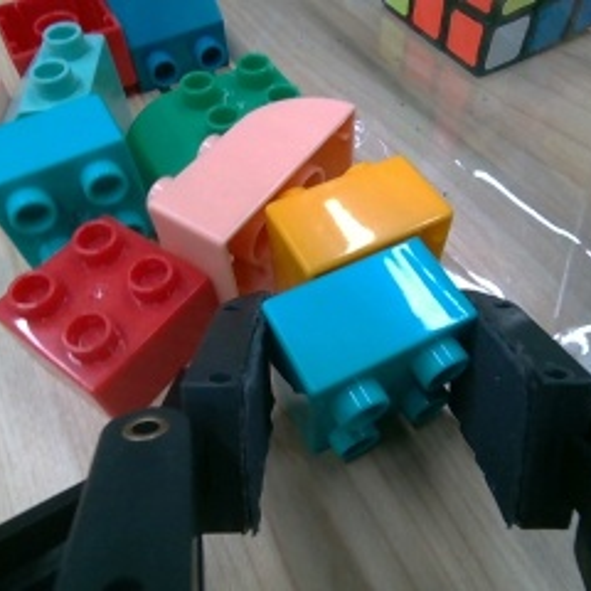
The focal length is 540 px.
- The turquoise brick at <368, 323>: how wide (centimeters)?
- 2.8 centimeters
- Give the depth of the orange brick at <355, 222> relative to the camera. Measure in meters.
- 0.100 meters
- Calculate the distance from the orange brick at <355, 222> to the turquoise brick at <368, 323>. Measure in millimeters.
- 29 millimeters
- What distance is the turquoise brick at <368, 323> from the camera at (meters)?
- 0.078 meters
